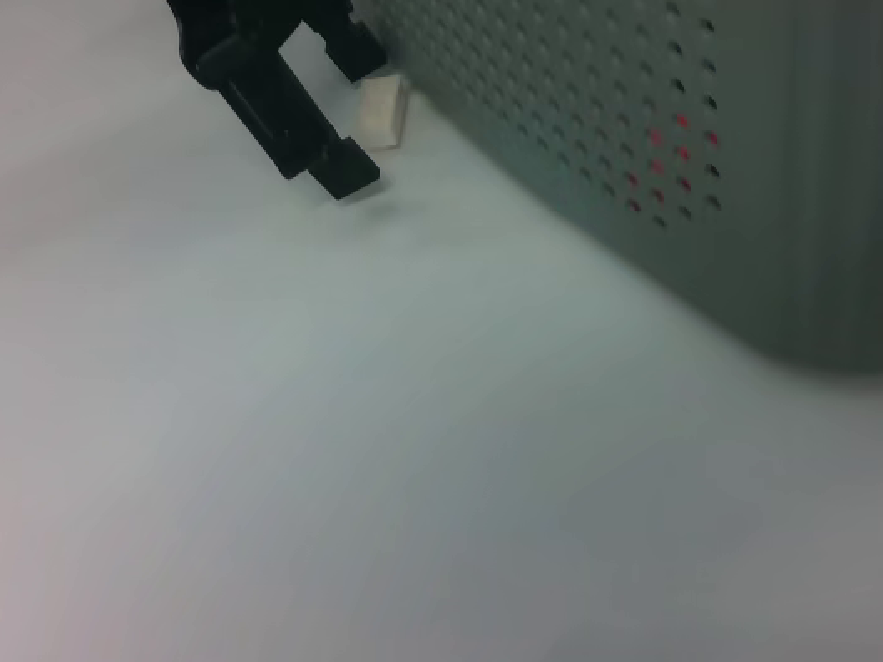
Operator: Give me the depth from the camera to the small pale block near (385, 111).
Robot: About 38.9 centimeters.
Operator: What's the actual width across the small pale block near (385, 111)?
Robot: About 1.9 centimeters.
